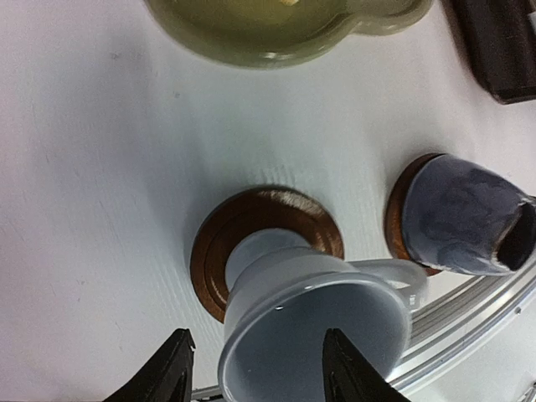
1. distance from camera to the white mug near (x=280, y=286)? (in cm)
9.7 centimeters
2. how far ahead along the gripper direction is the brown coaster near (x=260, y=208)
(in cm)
10.1 centimeters
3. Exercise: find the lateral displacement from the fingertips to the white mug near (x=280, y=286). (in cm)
right 0.7 centimeters
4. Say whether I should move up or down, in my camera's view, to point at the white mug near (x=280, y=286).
up
